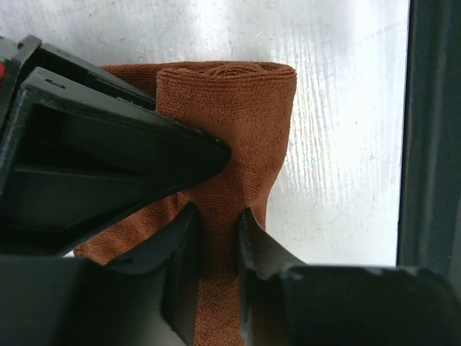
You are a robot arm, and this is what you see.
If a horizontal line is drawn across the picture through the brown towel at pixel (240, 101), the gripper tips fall below it.
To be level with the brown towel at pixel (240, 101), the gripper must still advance 2 cm.
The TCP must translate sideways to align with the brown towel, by 1 cm right.
